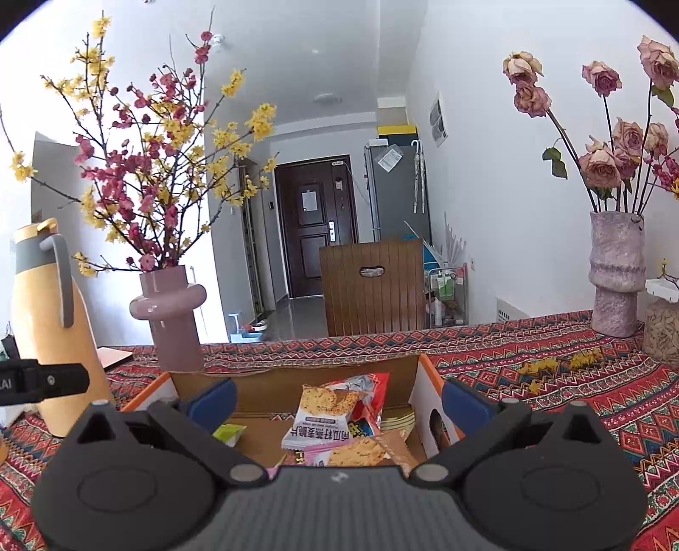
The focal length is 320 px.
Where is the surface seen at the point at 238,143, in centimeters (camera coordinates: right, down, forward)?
(-16.2, -25.8, 43.7)

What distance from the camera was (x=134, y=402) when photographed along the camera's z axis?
282mm

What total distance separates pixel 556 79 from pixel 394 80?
2.757 m

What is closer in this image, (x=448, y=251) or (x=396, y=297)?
(x=396, y=297)

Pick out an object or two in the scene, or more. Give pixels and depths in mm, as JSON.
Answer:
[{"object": "red packet", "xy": [369, 399], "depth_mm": 294}]

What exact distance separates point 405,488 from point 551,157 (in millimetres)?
595

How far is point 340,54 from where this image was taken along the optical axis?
7.303ft

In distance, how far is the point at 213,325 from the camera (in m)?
2.829

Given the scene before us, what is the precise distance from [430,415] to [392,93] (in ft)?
12.515

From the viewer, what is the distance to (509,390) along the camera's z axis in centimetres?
35.7

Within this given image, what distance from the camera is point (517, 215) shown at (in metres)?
1.126

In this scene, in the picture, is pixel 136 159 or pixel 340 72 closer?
pixel 136 159

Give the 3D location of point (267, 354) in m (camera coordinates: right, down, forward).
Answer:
(-0.143, 0.095, 0.608)

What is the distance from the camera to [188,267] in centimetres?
269.9

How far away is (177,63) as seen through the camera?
1.849 m

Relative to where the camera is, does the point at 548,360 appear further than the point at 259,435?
Yes

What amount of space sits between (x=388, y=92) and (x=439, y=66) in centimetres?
169.7

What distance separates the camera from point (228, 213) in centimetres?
304.4
